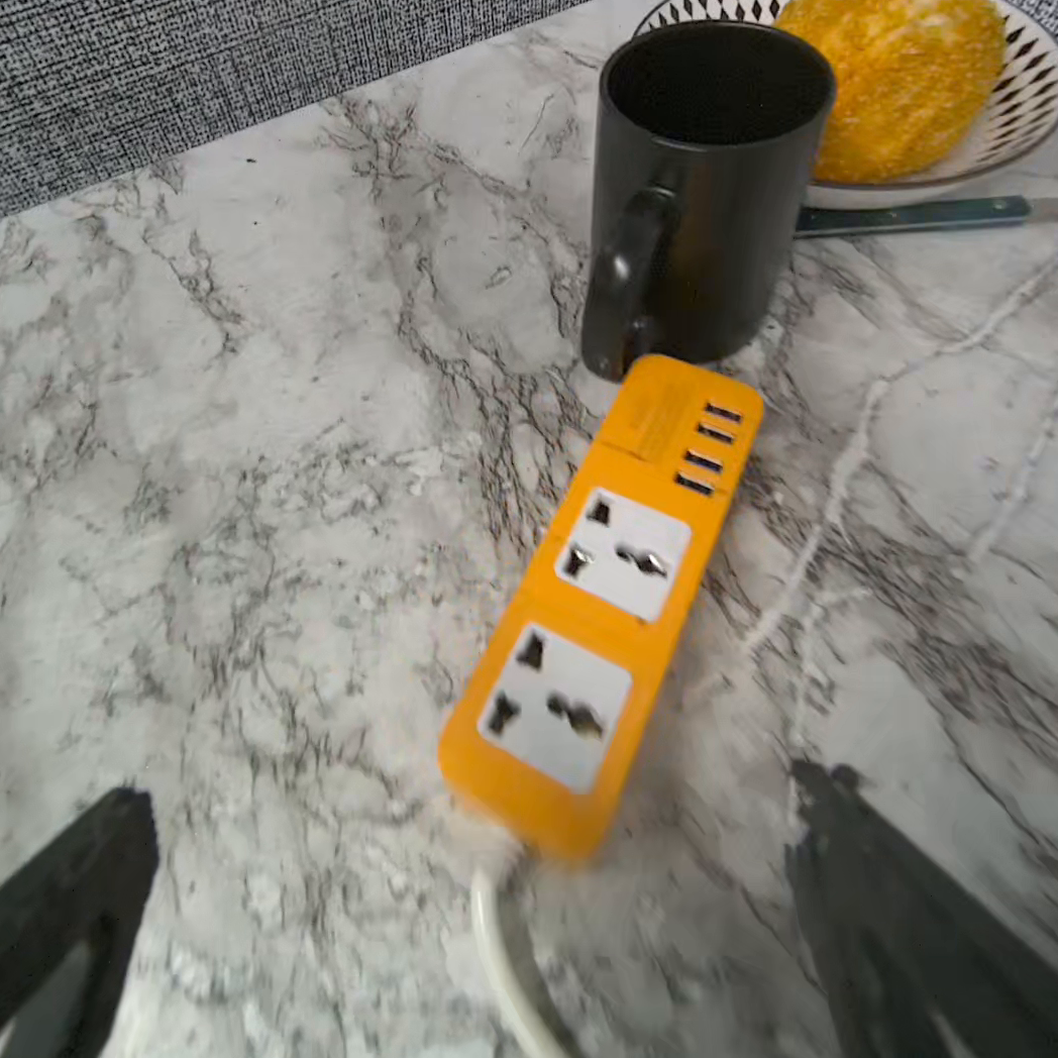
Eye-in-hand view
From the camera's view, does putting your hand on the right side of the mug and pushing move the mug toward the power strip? yes
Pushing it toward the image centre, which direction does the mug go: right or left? left
